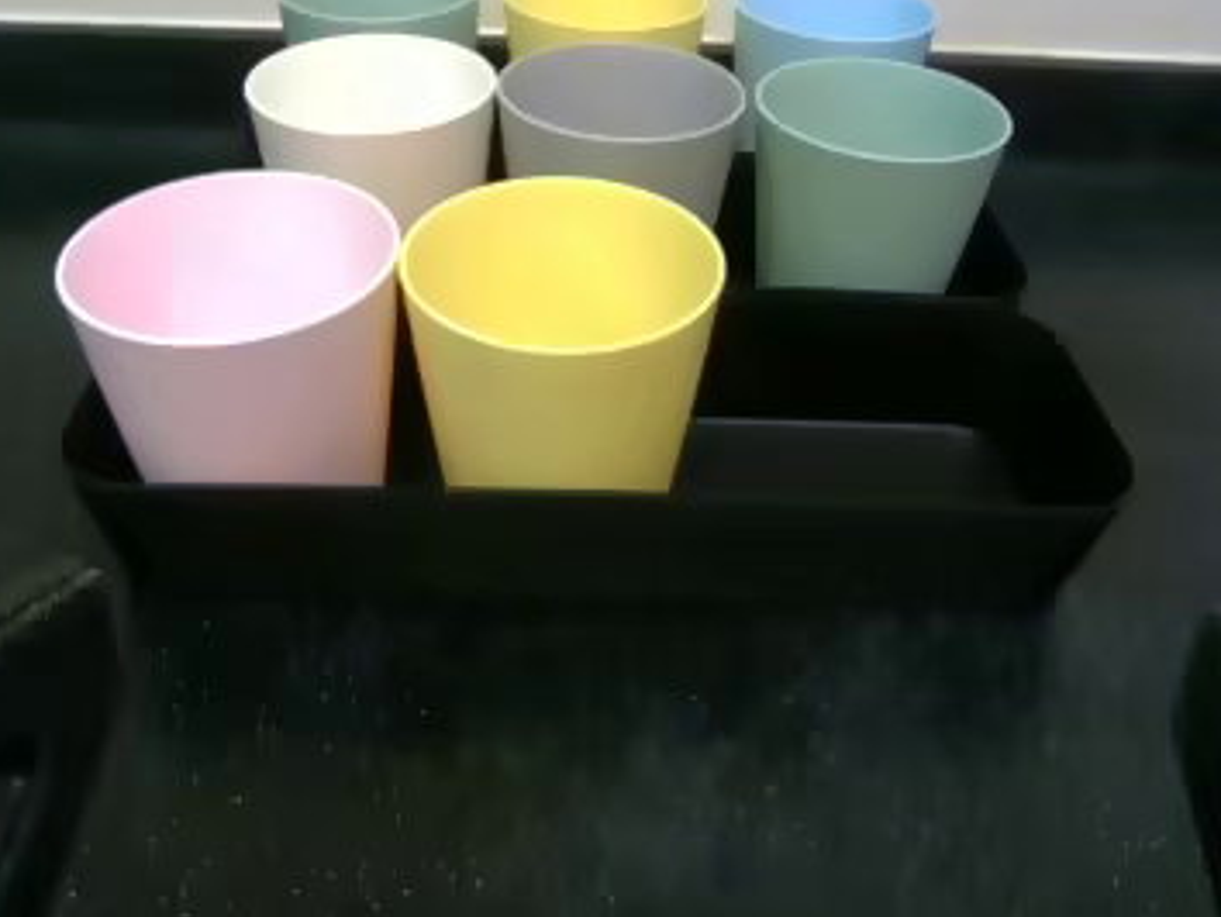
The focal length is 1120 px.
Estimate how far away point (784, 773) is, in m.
0.24
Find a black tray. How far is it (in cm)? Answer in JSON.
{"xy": [901, 474], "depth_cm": 32.3}
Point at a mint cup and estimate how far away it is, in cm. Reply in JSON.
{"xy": [864, 115], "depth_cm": 36.4}
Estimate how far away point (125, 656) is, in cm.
26.2
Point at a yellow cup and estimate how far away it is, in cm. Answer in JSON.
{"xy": [563, 270], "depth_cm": 29.3}
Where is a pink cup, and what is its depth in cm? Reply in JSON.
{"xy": [225, 270], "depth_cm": 28.9}
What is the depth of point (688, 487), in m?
0.32
